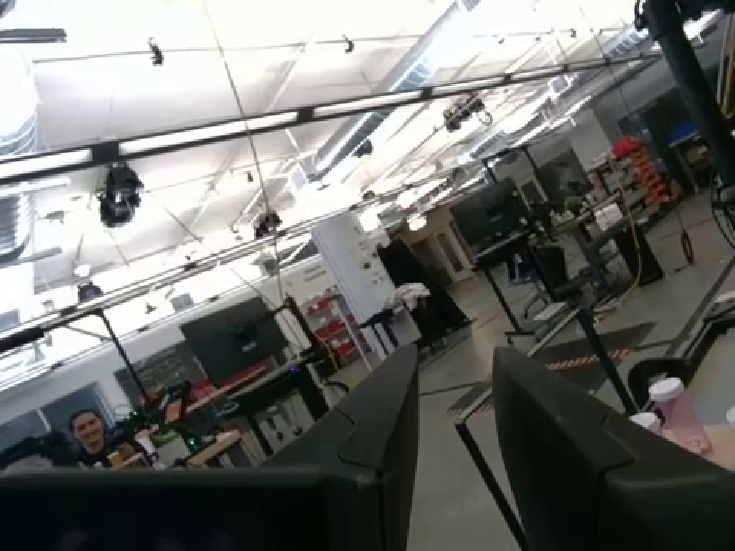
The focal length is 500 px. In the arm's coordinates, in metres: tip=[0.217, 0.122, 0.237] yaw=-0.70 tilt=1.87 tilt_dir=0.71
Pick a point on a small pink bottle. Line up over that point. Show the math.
Small pink bottle: pixel (668, 391)
Going straight down, the gripper lands: below the image
Gap right in the image ≈ 0.135 m
Gap up in the image ≈ 0.287 m
Image right, in the arm's axes = (cos(yaw), sin(yaw)) = (cos(-0.70), sin(-0.70)) = (0.765, -0.644)
Image up, in the arm's axes = (-sin(yaw), cos(yaw)) = (0.644, 0.765)
Move = gap right * image right + gap up * image up = 0.135 * (0.765, -0.644) + 0.287 * (0.644, 0.765) = (0.288, 0.133) m
Target = tip + move = (0.217, 0.122) + (0.288, 0.133) = (0.505, 0.255) m
Distance to move = sqrt(0.288^2 + 0.133^2) = 0.317 m
Already lined up (within 0.02 m)? 0.317 >= 0.02, so no
